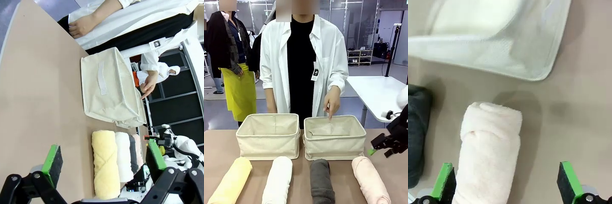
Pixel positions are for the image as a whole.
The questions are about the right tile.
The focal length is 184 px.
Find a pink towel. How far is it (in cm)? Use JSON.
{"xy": [488, 158], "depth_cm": 20.7}
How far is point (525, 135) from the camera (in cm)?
25.7
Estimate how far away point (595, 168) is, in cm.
22.0
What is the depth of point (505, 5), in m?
0.267
